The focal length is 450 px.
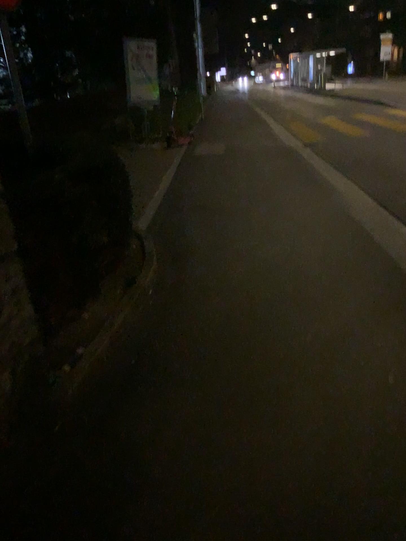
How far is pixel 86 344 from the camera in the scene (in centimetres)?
251

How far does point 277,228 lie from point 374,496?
10.2 ft

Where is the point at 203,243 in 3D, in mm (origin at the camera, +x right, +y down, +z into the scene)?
(9, -200, 4164)

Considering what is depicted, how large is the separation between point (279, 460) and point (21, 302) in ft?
3.91

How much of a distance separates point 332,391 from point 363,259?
1.80m

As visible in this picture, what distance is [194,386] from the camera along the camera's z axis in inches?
88.3

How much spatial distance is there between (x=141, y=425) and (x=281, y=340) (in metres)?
0.99

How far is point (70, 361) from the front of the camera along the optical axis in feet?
7.72

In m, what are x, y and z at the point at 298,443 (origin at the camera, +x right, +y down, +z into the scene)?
(0.40, 0.75, 1.87)

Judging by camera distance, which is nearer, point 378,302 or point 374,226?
point 378,302

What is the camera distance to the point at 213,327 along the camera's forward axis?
9.13ft

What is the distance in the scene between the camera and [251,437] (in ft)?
6.28

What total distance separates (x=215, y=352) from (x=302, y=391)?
55 centimetres

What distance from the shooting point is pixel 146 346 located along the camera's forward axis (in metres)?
2.60

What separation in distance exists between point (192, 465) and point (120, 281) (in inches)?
66.0

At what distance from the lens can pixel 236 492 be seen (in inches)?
65.3

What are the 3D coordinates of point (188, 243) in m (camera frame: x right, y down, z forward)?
(-0.13, -0.20, 4.16)

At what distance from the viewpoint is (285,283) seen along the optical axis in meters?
3.33

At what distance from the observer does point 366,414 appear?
6.61 feet
